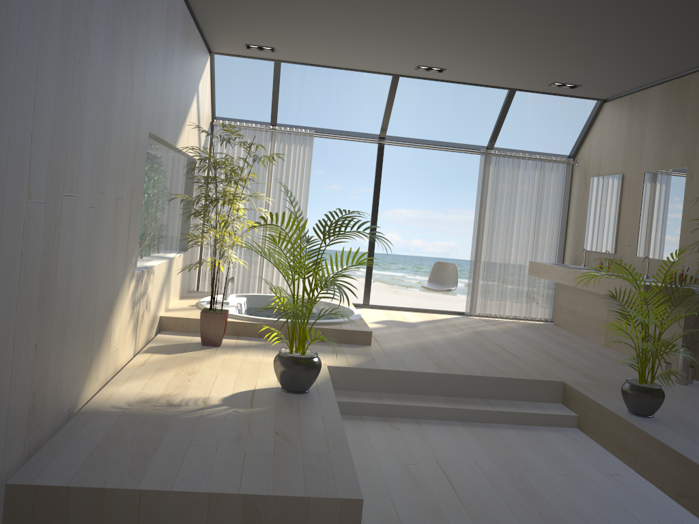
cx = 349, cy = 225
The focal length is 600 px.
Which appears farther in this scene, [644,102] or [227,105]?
[227,105]

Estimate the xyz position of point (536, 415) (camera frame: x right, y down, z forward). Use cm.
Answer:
(134, 137, 435)

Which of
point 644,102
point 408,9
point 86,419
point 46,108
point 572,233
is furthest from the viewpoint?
point 572,233

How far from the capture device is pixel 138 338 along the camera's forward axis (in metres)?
4.35

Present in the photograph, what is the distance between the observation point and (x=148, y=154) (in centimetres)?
435

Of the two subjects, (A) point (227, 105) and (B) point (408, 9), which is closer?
(B) point (408, 9)

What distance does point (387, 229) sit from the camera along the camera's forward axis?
1784cm

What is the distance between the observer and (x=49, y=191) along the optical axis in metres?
2.47

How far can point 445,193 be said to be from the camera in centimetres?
1774

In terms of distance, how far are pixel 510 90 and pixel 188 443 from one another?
18.3 ft

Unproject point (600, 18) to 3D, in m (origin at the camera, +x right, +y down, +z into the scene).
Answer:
(1.87, -1.54, 4.50)

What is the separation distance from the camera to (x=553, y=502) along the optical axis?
313 centimetres

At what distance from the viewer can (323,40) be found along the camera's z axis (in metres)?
5.74

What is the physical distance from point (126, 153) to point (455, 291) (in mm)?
15001

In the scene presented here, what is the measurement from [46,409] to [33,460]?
0.86 ft

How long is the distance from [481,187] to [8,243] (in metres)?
6.08

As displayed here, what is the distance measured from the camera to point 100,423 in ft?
9.59

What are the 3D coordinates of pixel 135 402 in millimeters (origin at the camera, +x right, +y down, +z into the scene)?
(-1155, 957, 3262)

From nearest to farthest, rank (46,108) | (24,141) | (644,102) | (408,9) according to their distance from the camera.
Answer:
(24,141) → (46,108) → (408,9) → (644,102)

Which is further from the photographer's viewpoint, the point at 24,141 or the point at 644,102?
the point at 644,102

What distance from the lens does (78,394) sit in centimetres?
310

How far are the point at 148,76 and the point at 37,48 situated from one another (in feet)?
5.73

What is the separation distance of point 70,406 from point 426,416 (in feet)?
7.71
